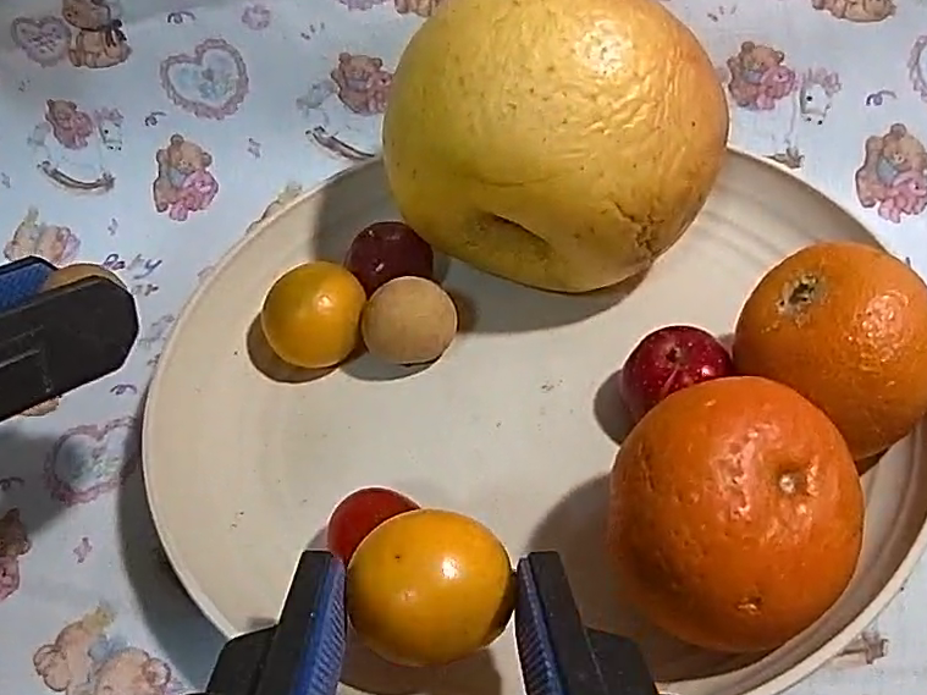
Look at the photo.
Would the small orange-yellow fruit at [428, 585] need a longer hook than the dark red fruit at [388, 253] to pull it in to the camera?
no
With image rows numbered from the top starting at zero, is the row number of the tan round fruit at [409, 316] smaller than that of the small orange-yellow fruit at [428, 585]?
yes
In standard pixel coordinates, does the dark red fruit at [388, 253] have a smaller x-coordinate than the small red fruit at [676, 365]?
yes
If the dark red fruit at [388, 253] were nudged slightly to the right from the camera's view, would the dark red fruit at [388, 253] and the small red fruit at [676, 365] end up further apart or closer together?
closer together
Moving the small yellow fruit at [312, 314] away from the photo's centre by pushing: which side is the pusher on, left or right?
right
